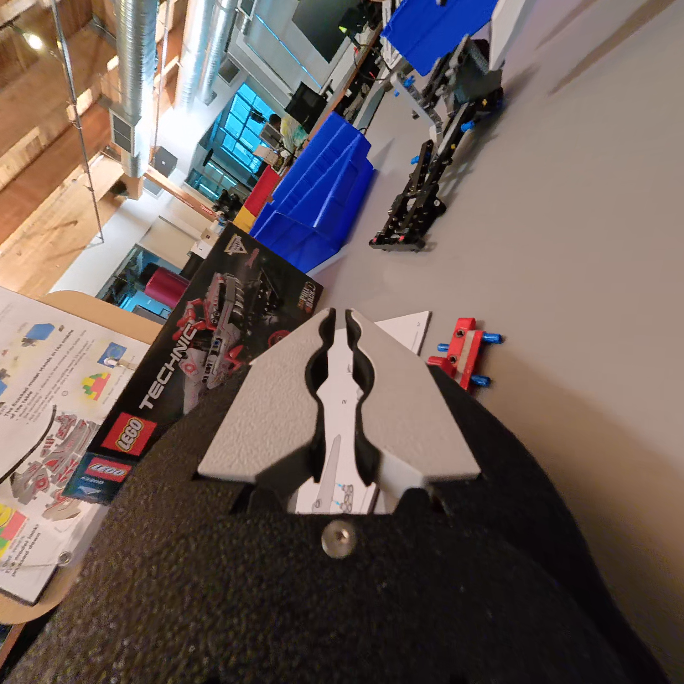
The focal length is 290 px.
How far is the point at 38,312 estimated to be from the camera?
0.38 metres

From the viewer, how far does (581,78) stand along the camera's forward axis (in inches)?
7.73

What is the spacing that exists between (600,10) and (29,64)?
5.61 m

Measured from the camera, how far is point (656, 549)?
0.08 meters

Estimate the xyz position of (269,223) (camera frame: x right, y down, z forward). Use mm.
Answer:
(-100, -162, 393)

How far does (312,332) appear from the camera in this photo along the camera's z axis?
4.47 inches

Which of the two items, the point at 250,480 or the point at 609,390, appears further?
the point at 609,390

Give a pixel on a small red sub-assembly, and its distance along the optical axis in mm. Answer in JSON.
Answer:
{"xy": [461, 351], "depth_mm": 155}

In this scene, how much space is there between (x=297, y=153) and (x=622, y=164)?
5.40 m

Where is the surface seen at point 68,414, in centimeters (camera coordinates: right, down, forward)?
(-33.3, 8.9, 35.0)

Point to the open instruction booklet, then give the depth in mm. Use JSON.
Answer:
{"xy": [407, 329], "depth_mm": 211}

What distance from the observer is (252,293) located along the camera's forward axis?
0.33 metres

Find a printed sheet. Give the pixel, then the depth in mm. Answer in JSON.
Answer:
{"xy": [48, 407], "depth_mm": 352}

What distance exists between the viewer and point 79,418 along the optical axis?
0.35m

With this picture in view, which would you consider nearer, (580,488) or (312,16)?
(580,488)

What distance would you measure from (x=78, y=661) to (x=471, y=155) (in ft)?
1.12

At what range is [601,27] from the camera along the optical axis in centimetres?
20.6

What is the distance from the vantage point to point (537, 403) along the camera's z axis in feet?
0.40

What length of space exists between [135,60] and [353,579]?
5399 mm

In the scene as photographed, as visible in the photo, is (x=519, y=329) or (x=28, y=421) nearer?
(x=519, y=329)
